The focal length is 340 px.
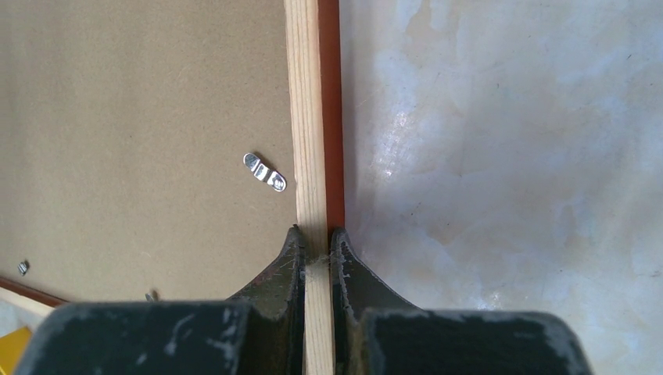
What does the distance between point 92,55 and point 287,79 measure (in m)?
0.130

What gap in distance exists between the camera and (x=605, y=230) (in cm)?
11.1

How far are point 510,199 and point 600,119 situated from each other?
0.036 m

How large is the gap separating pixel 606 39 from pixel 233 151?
153 millimetres

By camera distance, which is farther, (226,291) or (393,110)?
(226,291)

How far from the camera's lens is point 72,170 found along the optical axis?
229 millimetres

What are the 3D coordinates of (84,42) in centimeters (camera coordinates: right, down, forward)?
(-14.4, -8.5, 19.4)

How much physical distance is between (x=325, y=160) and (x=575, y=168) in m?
0.086

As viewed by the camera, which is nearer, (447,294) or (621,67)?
(621,67)

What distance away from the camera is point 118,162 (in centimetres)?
20.7

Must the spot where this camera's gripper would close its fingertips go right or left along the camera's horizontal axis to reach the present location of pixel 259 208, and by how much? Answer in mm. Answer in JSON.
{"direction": "left", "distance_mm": 33}

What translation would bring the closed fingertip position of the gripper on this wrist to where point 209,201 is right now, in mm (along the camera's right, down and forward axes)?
(-63, -14, 37)

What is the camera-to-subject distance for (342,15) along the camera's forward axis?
0.133 metres

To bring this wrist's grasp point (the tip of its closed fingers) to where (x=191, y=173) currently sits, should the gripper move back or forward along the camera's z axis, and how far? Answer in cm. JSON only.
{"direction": "forward", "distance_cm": 3.7}

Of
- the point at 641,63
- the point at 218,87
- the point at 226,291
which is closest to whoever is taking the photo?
the point at 641,63

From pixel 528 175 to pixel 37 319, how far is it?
43.3cm

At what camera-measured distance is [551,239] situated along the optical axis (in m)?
0.119

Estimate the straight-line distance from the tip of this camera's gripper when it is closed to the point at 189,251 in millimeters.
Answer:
100

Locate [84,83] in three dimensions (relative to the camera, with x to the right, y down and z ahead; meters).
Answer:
(-0.149, -0.064, 0.202)

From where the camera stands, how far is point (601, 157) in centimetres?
10.7

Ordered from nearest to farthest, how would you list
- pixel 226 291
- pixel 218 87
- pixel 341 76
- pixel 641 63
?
pixel 641 63 < pixel 341 76 < pixel 218 87 < pixel 226 291

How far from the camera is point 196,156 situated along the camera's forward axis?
0.596 feet

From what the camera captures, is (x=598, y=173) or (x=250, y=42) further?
(x=250, y=42)

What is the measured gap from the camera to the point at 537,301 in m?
0.126

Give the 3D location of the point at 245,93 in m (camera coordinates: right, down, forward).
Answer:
(-0.041, -0.046, 0.160)

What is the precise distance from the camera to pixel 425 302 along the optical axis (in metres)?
0.146

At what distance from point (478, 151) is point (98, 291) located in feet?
0.931
